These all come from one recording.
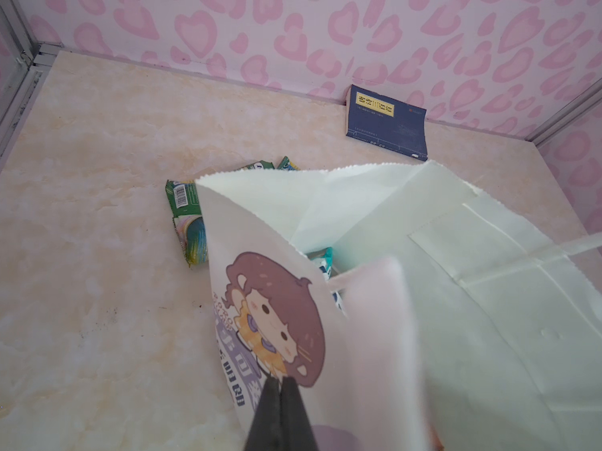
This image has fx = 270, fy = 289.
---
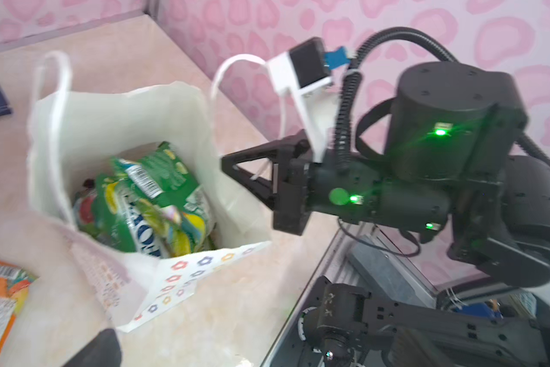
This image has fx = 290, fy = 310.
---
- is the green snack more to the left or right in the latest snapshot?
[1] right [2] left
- [2] left
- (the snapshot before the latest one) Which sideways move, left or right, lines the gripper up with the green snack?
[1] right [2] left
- [2] left
